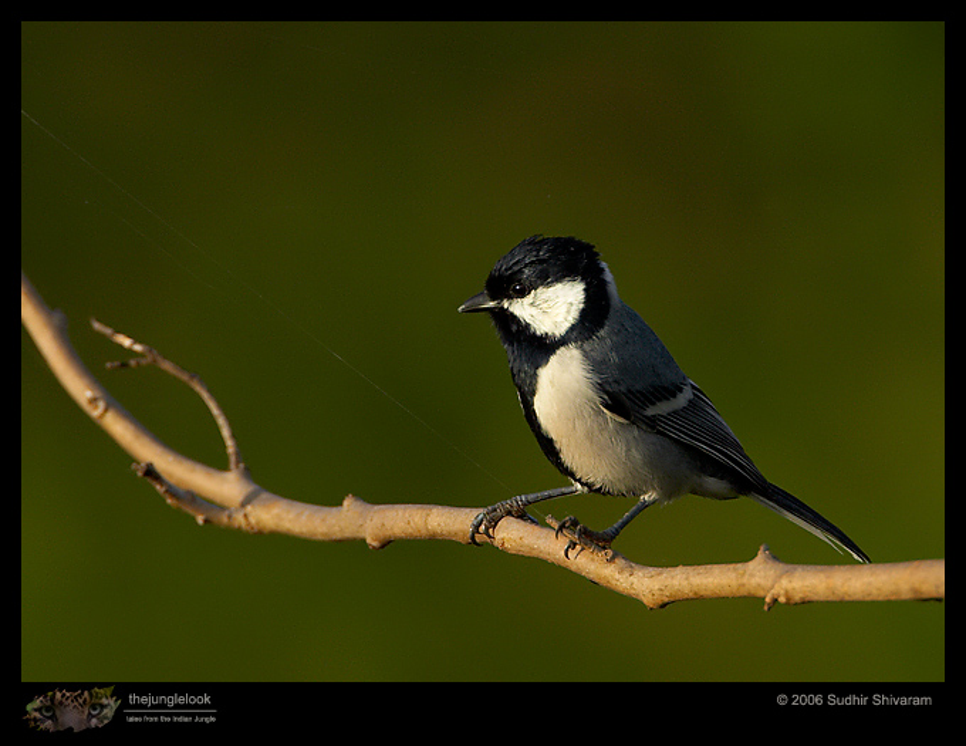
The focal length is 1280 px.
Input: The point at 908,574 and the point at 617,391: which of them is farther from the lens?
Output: the point at 617,391
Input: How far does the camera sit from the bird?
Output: around 0.352 meters
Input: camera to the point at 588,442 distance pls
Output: around 0.348 meters
